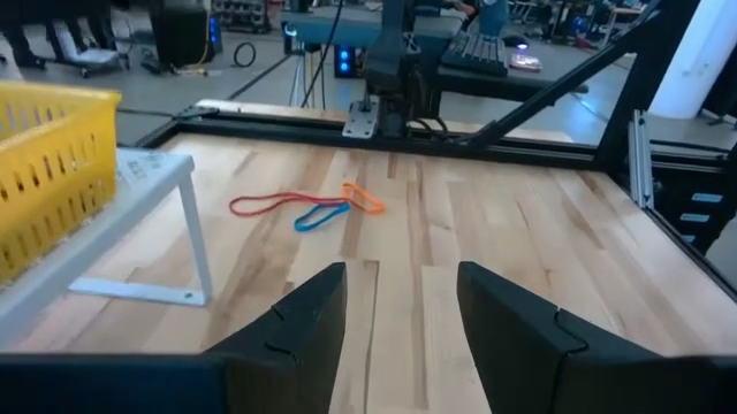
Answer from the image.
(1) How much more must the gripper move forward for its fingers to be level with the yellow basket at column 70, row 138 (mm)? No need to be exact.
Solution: about 71 mm
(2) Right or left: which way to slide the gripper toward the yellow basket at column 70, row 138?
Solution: left
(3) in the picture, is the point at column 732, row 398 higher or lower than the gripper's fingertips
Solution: lower
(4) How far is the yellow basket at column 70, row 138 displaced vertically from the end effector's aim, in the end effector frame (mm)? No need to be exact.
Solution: up: 29 mm
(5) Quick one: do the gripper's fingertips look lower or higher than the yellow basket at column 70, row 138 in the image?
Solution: lower
